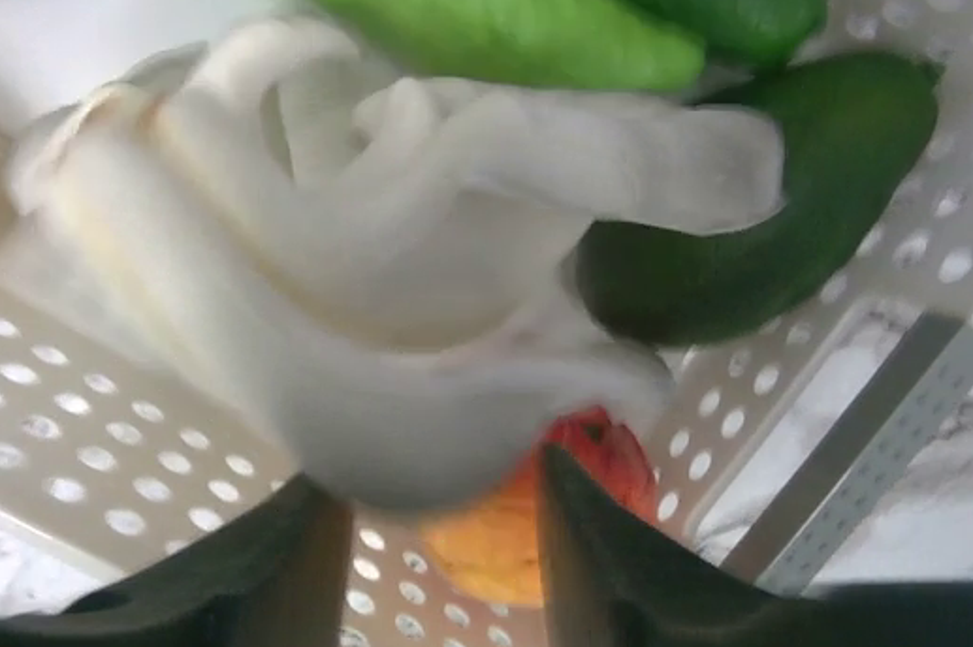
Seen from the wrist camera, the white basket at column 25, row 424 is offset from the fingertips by 102 mm to the left.
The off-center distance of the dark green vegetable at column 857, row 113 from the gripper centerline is 97 mm to the right.
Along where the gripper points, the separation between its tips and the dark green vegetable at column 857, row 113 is 75 mm.
